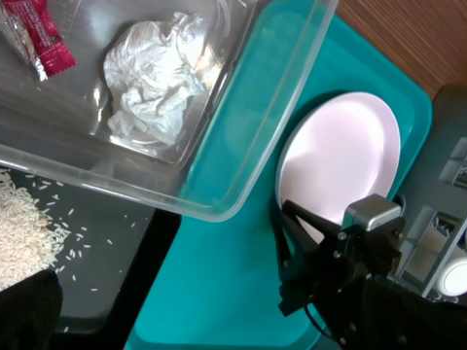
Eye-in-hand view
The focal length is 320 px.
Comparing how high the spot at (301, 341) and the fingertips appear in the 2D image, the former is lower.
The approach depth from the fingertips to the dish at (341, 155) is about 287 mm.
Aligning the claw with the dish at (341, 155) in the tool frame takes 156 mm right and 74 mm down.
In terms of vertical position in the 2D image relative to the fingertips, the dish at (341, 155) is further up.
